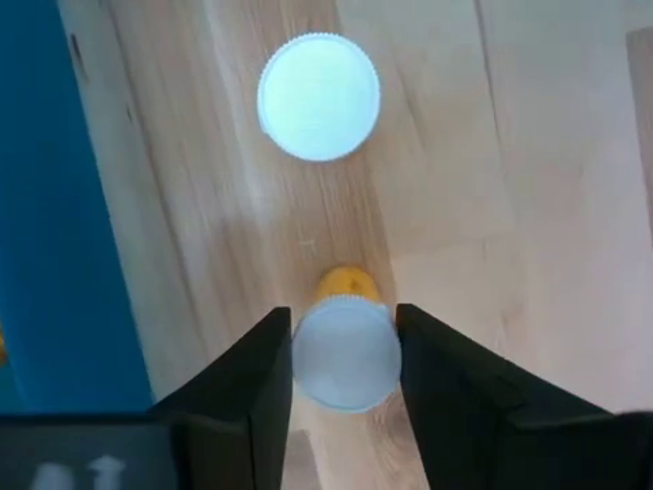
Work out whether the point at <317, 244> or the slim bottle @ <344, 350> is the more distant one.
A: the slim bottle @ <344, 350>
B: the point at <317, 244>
B: the point at <317, 244>
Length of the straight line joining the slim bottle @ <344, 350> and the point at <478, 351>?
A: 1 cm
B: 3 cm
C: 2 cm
B: 3 cm
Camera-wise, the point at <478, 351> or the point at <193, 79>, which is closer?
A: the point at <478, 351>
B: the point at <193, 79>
A: the point at <478, 351>
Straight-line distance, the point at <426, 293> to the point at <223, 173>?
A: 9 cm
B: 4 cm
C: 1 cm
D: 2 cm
A: 9 cm
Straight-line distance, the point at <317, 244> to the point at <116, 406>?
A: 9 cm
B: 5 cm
A: 9 cm
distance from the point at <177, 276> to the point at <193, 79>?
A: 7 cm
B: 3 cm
A: 7 cm
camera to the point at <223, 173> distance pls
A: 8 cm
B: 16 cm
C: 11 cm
B: 16 cm
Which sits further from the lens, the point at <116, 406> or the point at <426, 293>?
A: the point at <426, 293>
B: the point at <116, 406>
A: the point at <426, 293>
